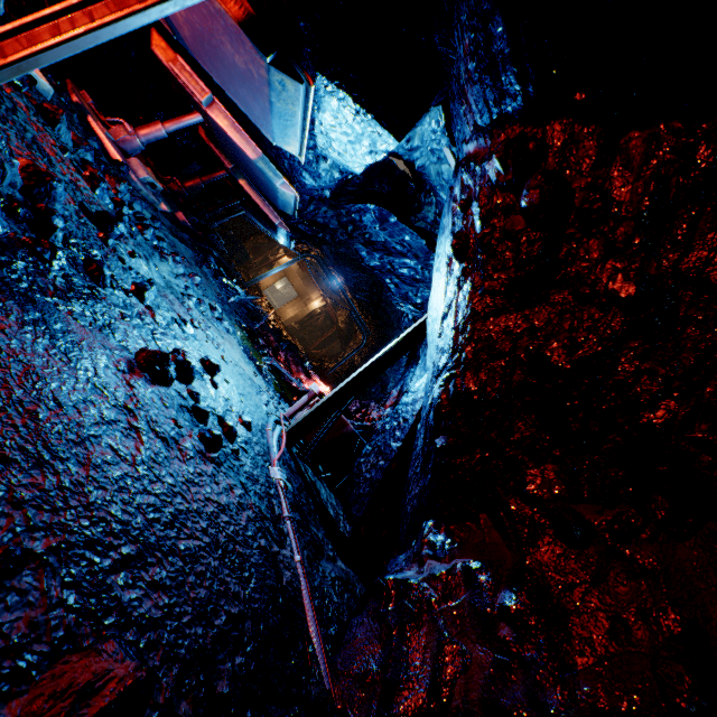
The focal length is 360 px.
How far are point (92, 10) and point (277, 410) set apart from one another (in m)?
4.12

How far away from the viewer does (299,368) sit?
1246 centimetres

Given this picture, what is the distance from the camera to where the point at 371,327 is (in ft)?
57.2

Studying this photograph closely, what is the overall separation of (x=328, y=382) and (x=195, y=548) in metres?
14.1

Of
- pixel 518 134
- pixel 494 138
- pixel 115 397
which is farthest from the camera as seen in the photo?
pixel 494 138

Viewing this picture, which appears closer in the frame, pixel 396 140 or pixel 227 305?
pixel 396 140

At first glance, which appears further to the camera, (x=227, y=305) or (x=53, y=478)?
(x=227, y=305)

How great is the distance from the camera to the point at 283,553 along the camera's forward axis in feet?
8.19

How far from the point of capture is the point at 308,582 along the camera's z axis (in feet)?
8.12

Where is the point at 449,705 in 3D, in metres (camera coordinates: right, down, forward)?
(0.42, 1.61, 1.66)

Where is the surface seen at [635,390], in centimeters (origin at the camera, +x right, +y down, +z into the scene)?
(138, 16, 178)

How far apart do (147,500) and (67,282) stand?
4.64 ft

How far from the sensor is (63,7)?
2396mm

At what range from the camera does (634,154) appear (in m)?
1.86

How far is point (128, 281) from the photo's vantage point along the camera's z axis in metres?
2.93

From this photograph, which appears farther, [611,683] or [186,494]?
[186,494]

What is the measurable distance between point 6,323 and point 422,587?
2.44 meters

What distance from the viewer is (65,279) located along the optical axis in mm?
2098

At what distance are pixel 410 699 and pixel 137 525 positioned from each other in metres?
1.52

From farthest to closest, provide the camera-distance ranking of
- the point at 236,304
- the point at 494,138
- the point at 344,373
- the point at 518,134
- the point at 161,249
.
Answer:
the point at 344,373, the point at 236,304, the point at 161,249, the point at 494,138, the point at 518,134

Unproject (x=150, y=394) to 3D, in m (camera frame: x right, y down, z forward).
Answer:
(-1.25, 0.22, 2.15)

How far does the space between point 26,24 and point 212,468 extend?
10.4 ft

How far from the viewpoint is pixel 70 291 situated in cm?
206
